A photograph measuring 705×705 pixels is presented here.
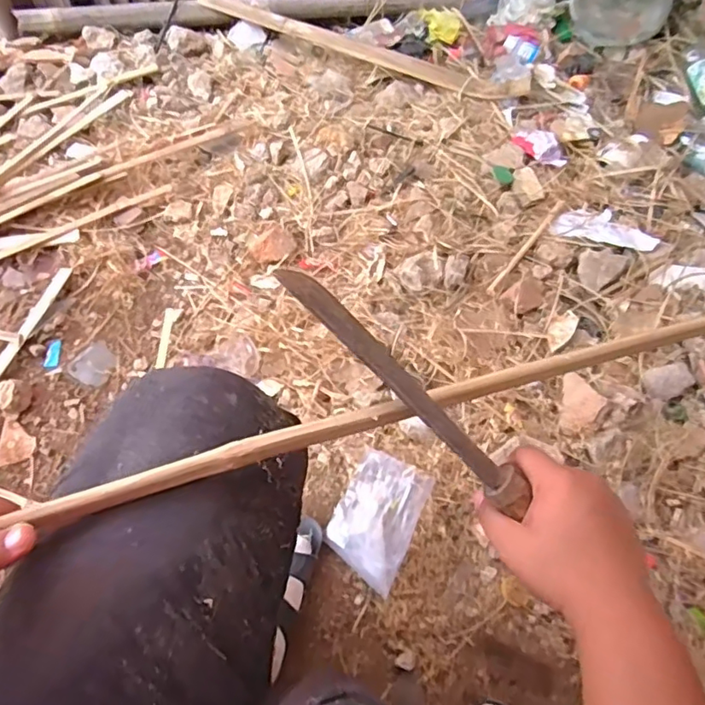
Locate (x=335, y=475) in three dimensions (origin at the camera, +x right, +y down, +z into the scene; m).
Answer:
(-0.024, 0.178, 0.797)

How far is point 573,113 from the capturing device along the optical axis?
3.725 feet

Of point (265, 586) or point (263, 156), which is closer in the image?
point (265, 586)

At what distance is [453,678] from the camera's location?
2.319 feet

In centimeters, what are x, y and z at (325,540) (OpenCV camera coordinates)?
(-3.7, 25.9, 76.0)

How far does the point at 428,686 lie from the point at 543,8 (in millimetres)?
1366

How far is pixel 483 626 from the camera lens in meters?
0.724

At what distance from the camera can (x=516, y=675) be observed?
0.712 meters

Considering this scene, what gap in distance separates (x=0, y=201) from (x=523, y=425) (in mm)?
938

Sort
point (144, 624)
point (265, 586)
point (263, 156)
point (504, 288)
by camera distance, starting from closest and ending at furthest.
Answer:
1. point (144, 624)
2. point (265, 586)
3. point (504, 288)
4. point (263, 156)

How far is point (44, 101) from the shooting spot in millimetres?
1065

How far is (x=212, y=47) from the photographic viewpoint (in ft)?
3.866

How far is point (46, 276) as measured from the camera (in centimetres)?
93.4

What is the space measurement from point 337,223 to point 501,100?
478mm

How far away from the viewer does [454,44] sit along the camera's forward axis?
1233 millimetres

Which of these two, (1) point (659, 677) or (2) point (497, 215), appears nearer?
(1) point (659, 677)

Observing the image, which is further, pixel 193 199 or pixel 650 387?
pixel 193 199

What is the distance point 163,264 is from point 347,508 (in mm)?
540

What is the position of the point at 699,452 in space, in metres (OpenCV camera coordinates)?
(0.512, 0.148, 0.813)

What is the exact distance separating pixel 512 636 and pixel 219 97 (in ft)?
3.600

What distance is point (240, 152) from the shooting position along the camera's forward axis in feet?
3.493

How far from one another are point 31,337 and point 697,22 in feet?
4.991

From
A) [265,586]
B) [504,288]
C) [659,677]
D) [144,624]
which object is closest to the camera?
[659,677]
